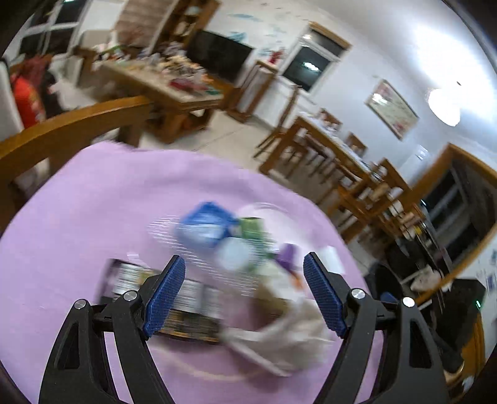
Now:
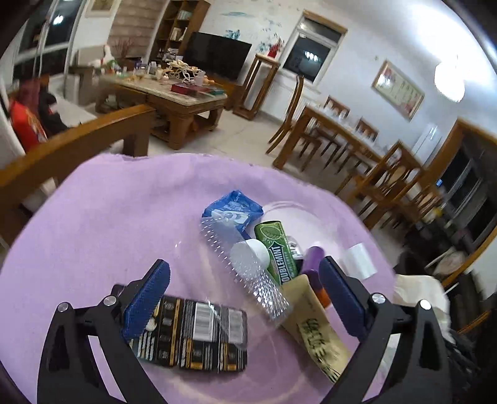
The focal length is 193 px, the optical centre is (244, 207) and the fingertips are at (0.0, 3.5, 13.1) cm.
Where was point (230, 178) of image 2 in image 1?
[219, 178]
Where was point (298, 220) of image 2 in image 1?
[276, 220]
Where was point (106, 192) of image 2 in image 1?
[105, 180]
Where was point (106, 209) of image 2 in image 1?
[104, 196]
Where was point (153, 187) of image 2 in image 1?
[148, 179]
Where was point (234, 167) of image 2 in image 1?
[224, 168]
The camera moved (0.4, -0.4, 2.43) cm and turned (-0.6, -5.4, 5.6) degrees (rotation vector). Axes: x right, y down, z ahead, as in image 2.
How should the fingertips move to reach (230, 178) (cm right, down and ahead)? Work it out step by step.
Match in image 1: (219, 178)
Lens distortion: small
Without the rotation = (219, 178) rotated by (0.6, 5.4, -5.6) degrees = (234, 178)
Parallax in x = 234 − 230 = 4 px, too small to triangulate
Depth by eye ≈ 26.5 cm
Right of the camera = (x − centre x) × depth ÷ focal length = (230 − 244) × 26.5 ÷ 193 = -1.9 cm
Down from the camera = (y − centre y) × depth ÷ focal length = (178 − 207) × 26.5 ÷ 193 = -4.0 cm
From the fingertips = (right, down, depth) − fingertips = (-1.9, -4.0, 26.5) − (0.0, 3.5, 13.1) = (-1.9, -7.5, 13.4) cm
Between the fingers? no
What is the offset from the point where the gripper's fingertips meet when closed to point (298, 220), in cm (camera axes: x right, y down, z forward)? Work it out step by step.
Match in image 1: (276, 220)
Lens distortion: small
Without the rotation = (276, 220) rotated by (0.6, 5.4, -5.6) degrees = (296, 214)
Parallax in y = 214 − 220 = -6 px, too small to triangulate
Depth by eye ≈ 26.6 cm
Right of the camera ≈ 7.7 cm
Down from the camera ≈ 1.9 cm
From the fingertips = (right, down, depth) − fingertips = (7.7, 1.9, 26.6) − (0.0, 3.5, 13.1) = (7.7, -1.6, 13.5) cm
Between the fingers? no
